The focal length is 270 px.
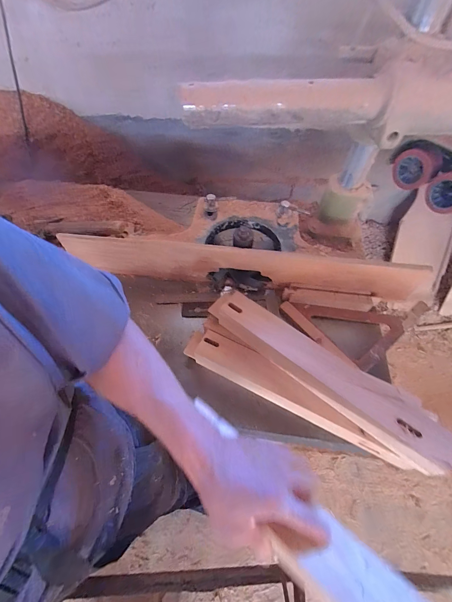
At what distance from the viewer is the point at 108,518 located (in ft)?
1.342

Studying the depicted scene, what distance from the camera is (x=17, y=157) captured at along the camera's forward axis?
1376 millimetres

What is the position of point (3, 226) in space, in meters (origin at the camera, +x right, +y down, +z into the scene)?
(-0.145, -0.049, 0.175)

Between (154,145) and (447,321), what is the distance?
1877 millimetres

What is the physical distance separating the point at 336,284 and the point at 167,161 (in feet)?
4.076

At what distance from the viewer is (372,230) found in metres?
1.620

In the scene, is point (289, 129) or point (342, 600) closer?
point (342, 600)

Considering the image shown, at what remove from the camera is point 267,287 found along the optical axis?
27.33 inches

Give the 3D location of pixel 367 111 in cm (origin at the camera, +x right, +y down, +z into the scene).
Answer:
(25.3, -33.9, 48.2)

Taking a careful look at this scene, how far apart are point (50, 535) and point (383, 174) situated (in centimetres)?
169.9

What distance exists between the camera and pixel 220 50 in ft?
3.652

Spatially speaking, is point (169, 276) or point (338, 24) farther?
point (338, 24)

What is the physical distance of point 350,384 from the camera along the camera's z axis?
46.0 centimetres

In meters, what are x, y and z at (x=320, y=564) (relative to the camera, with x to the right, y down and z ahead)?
(0.099, 0.276, 0.282)

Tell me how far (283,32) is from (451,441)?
4.826ft

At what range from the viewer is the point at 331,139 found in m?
1.277

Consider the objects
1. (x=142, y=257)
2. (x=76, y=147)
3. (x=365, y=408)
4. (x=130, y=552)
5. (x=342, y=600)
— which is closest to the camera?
(x=342, y=600)

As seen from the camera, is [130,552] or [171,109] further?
[171,109]

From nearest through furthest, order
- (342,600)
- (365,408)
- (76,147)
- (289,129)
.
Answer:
1. (342,600)
2. (365,408)
3. (289,129)
4. (76,147)

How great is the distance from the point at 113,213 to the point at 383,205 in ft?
4.774

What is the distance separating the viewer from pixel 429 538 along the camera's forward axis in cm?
104.8

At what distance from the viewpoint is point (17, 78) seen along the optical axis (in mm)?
1367

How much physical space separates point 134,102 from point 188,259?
46.29 inches
